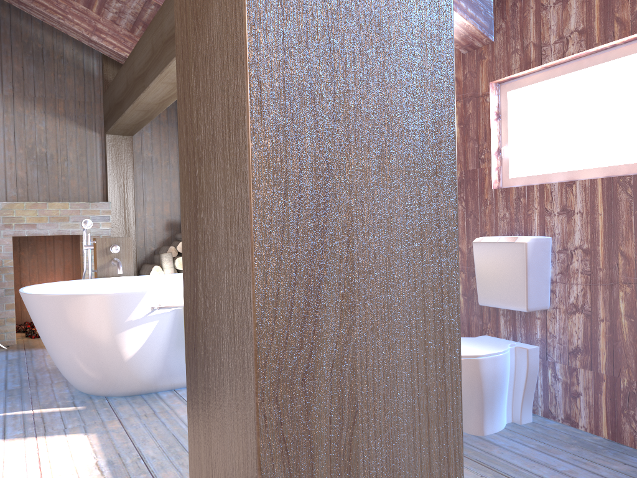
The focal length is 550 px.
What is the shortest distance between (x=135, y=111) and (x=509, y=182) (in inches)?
120

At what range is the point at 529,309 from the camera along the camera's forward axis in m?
2.64

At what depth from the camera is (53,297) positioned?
303cm

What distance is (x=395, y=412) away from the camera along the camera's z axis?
1.95 ft

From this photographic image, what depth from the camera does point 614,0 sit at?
237cm

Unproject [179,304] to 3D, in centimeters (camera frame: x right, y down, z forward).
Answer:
(-81, 38, 320)

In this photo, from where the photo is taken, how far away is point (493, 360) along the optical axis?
8.18 ft

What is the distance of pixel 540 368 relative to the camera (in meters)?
2.77

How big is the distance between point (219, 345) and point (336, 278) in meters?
0.16

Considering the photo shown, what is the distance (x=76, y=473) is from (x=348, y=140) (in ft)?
7.35

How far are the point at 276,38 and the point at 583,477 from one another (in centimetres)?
218

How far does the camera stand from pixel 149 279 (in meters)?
4.25

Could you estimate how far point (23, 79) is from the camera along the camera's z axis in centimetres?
524

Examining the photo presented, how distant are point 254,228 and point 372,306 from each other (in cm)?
16

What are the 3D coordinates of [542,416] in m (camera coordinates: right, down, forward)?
(1.12, 0.89, 2.77)

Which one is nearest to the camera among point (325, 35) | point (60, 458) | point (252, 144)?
point (252, 144)

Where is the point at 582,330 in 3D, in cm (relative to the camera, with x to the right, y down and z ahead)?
(122, 43, 256)

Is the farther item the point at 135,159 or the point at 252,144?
the point at 135,159

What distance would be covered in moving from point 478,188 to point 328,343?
274 cm

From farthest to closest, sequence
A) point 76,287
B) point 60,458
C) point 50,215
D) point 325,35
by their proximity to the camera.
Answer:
point 50,215, point 76,287, point 60,458, point 325,35

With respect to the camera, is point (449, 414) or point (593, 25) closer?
point (449, 414)

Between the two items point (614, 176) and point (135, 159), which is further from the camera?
point (135, 159)

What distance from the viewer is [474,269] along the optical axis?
3.16 metres
